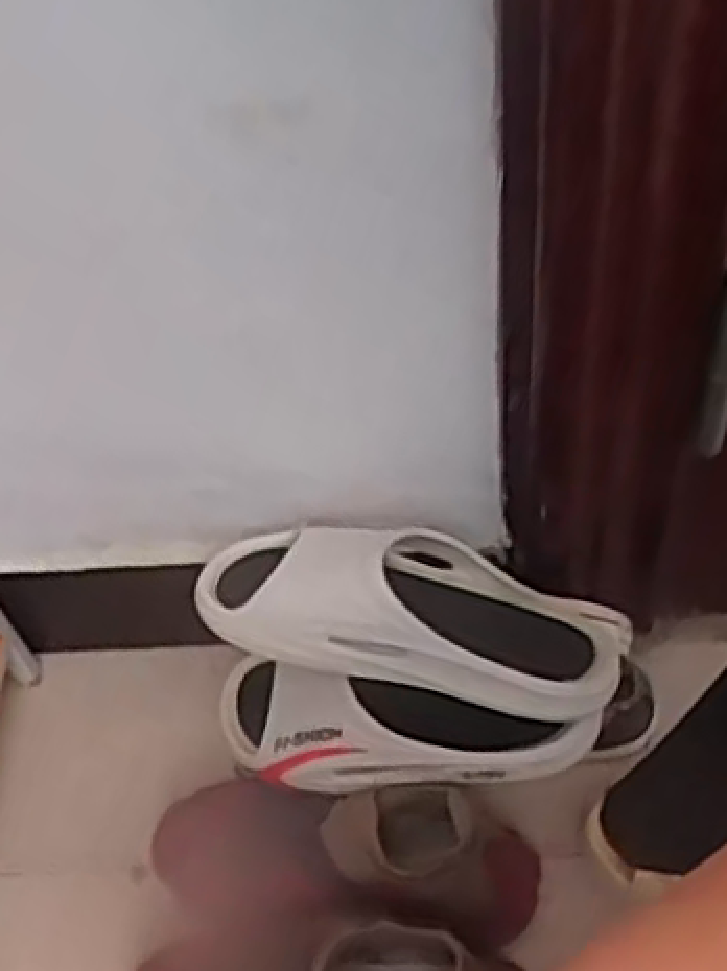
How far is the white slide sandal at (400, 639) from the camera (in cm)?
77.0
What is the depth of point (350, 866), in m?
0.76
